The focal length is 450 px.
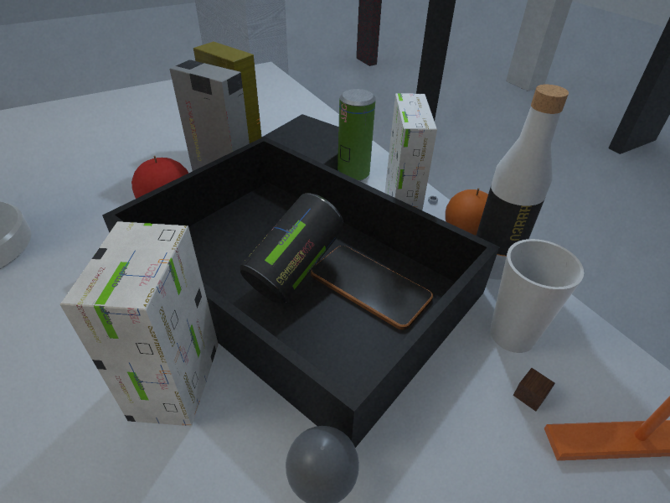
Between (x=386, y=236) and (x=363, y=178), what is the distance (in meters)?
0.160

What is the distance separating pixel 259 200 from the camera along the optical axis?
26.92 inches

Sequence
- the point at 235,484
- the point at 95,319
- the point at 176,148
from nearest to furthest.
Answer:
1. the point at 95,319
2. the point at 235,484
3. the point at 176,148

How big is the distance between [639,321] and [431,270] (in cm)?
131.5

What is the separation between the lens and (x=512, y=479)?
0.392 meters

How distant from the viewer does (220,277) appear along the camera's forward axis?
56.3 cm

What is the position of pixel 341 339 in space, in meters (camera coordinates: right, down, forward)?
(0.007, 0.096, 0.495)

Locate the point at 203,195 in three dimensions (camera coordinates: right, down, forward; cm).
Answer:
(-18.2, -7.7, 63.1)

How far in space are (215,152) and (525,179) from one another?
0.433m

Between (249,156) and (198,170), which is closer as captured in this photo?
(198,170)

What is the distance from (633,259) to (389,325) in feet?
5.409

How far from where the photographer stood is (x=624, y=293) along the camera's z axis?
1.612 meters

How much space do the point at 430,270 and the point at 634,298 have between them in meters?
1.389

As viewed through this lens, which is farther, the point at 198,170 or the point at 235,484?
the point at 198,170

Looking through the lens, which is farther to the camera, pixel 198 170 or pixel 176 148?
pixel 176 148

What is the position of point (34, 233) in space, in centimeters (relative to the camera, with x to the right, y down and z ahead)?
(-41.2, -2.5, 62.3)

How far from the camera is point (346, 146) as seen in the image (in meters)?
0.690

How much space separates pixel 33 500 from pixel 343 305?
1.097 feet

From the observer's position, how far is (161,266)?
34.3 cm

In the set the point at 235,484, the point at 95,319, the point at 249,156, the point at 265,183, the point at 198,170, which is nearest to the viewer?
the point at 95,319

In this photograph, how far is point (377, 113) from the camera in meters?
2.653

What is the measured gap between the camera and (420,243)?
0.569 meters

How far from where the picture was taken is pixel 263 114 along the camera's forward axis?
90.7 cm
